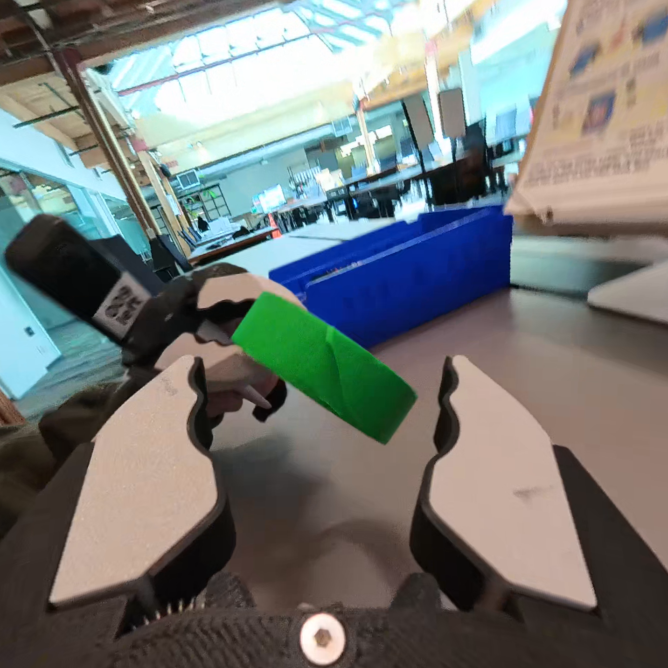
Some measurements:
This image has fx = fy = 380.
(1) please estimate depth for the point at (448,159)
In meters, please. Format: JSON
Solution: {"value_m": 3.680}
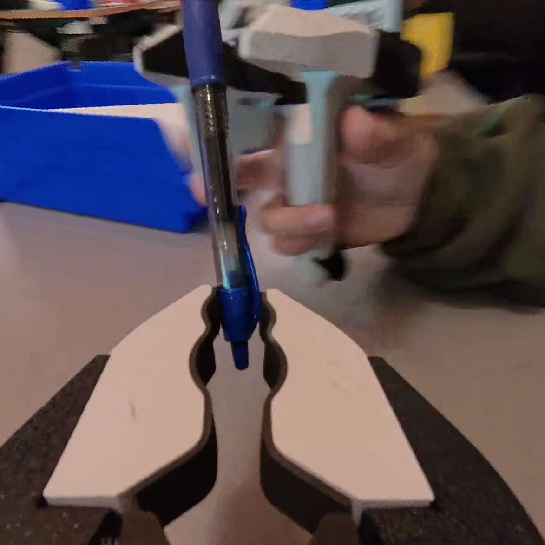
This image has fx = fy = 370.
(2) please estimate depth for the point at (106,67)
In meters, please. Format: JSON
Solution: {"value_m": 0.505}
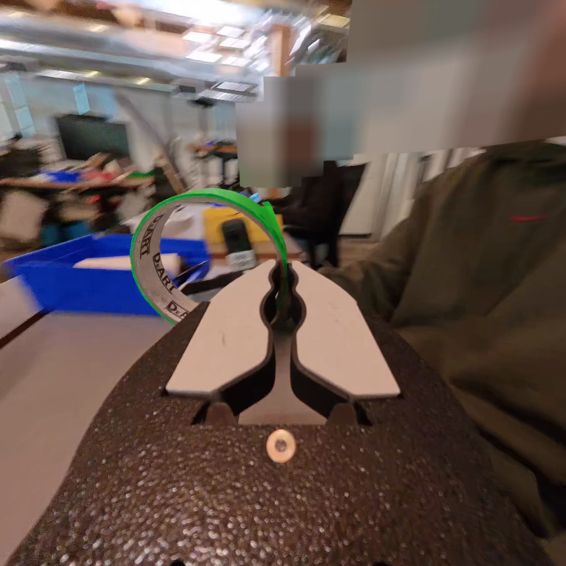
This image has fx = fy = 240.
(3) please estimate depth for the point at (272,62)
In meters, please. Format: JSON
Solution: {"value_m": 3.987}
